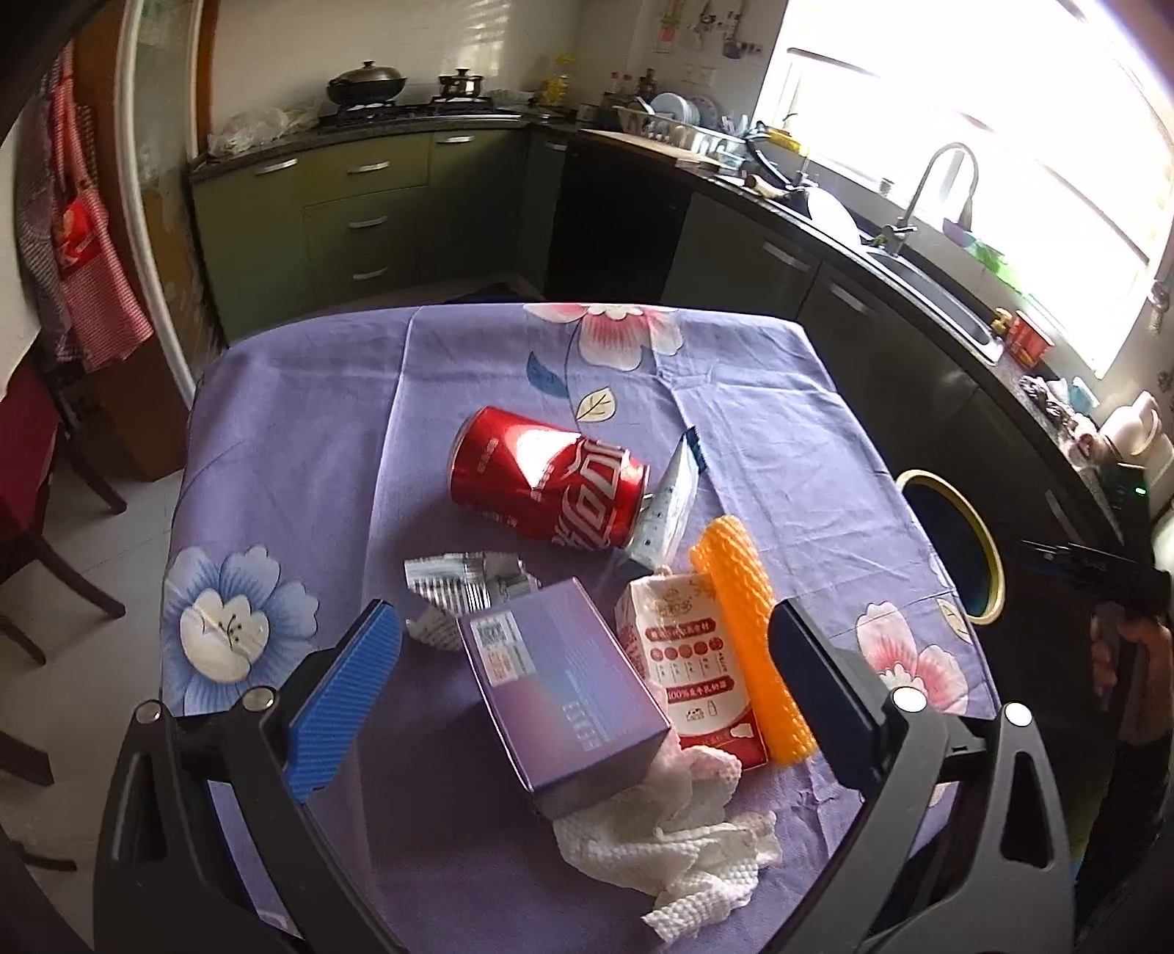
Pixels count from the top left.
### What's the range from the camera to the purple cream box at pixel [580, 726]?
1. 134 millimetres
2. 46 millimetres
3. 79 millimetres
1. 134 millimetres

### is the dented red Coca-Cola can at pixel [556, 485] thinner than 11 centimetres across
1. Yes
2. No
1. Yes

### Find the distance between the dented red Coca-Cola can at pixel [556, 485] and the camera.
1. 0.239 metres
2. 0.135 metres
1. 0.239 metres

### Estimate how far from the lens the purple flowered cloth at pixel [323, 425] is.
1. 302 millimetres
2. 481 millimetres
1. 302 millimetres

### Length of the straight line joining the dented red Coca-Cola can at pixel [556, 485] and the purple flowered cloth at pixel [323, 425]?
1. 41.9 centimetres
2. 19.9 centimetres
2. 19.9 centimetres

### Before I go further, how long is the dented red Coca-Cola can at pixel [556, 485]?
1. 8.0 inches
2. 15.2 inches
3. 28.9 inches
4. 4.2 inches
4. 4.2 inches

